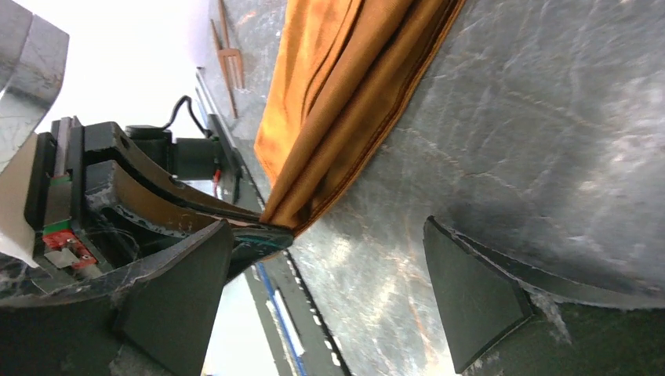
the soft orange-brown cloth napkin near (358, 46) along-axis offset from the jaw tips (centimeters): 7
